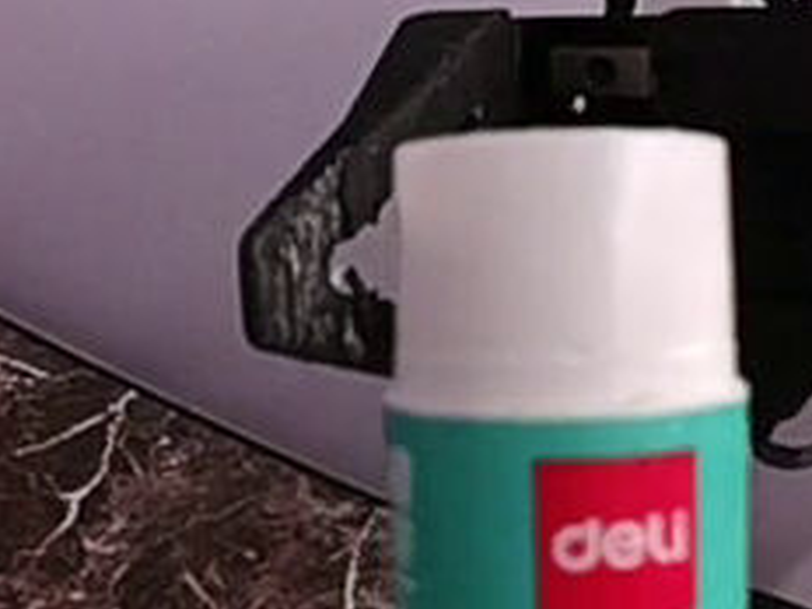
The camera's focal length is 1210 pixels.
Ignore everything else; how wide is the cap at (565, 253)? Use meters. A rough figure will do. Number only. 0.02
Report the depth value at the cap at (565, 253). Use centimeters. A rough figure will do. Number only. 7
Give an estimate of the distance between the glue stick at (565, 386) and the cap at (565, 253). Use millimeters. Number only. 7
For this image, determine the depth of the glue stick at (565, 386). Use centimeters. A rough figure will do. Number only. 7
